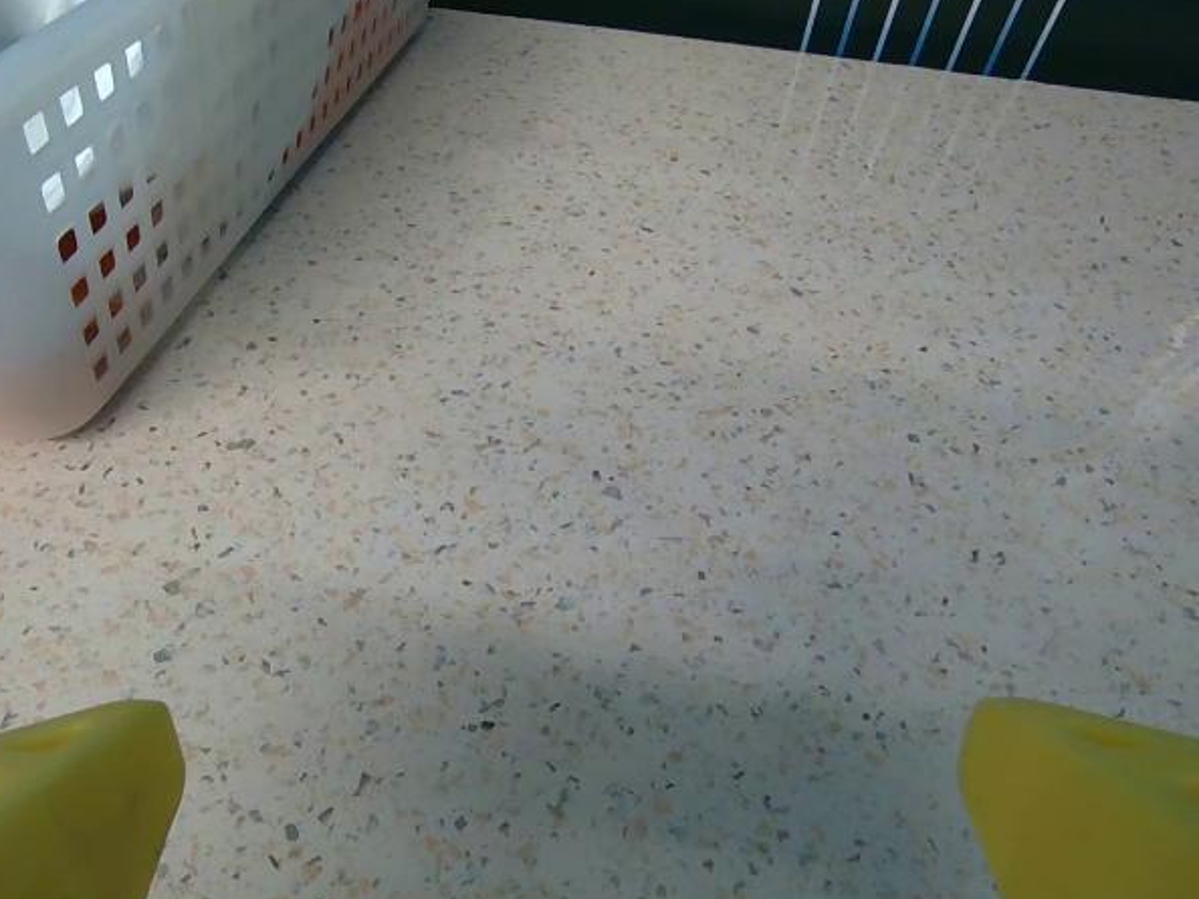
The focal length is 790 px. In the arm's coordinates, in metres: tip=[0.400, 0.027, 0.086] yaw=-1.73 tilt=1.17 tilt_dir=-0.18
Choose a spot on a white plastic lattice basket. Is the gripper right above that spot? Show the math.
White plastic lattice basket: pixel (150, 176)
Where the gripper would land: (542, 886)
Offset right in the image ≈ -0.102 m
Offset up in the image ≈ 0.142 m
Image right, in the arm's axes = (cos(yaw), sin(yaw)) = (cos(-1.73), sin(-1.73)) = (-0.159, -0.987)
Image up, in the arm's axes = (-sin(yaw), cos(yaw)) = (0.987, -0.159)
Move = offset right × image right + offset up × image up = -0.102 × (-0.159, -0.987) + 0.142 × (0.987, -0.159) = (0.156, 0.078) m
Goal = tip + move = (0.400, 0.027) + (0.156, 0.078) = (0.556, 0.105) m
Distance to move = √(0.156² + 0.078²) = 0.174 m
Lined up (within 0.02 m)? 0.174 ≥ 0.02, so no
